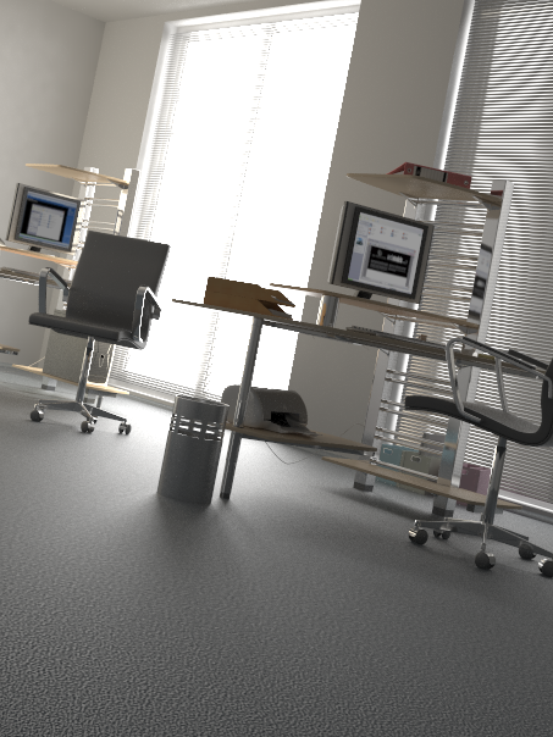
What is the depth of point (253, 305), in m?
4.403
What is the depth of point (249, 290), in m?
4.405
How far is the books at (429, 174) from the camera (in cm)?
504.7
